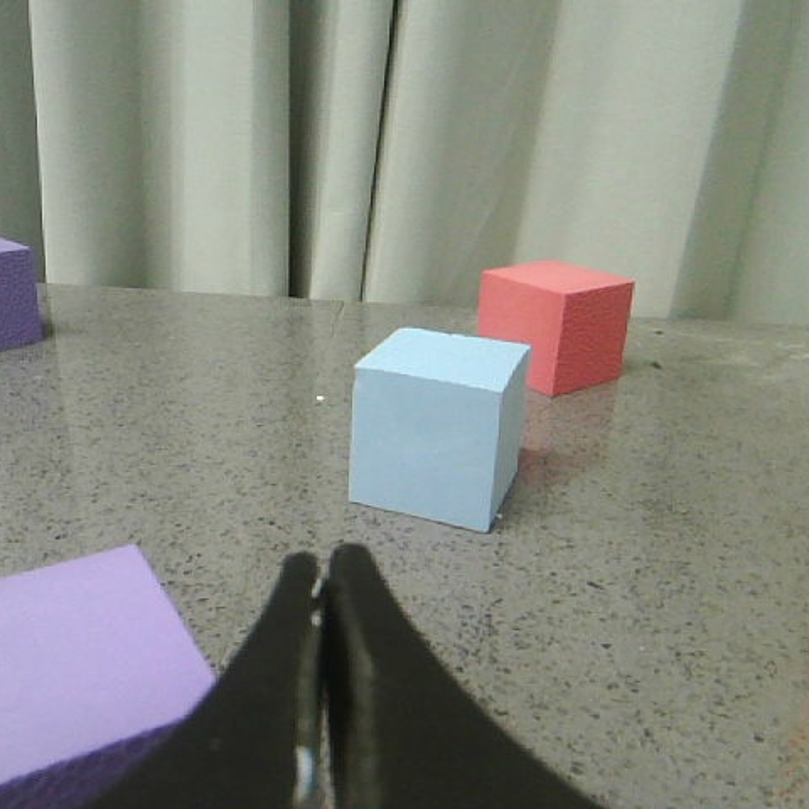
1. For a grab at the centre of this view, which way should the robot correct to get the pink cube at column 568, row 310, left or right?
right
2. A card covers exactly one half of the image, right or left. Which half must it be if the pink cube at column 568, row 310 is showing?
left
